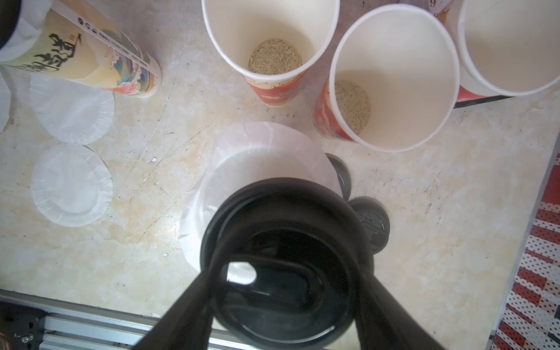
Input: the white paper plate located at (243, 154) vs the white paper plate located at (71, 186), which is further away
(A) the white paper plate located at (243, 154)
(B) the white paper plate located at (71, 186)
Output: (B)
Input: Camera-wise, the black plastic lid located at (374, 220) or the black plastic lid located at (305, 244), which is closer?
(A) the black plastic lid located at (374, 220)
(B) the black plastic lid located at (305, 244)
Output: (B)
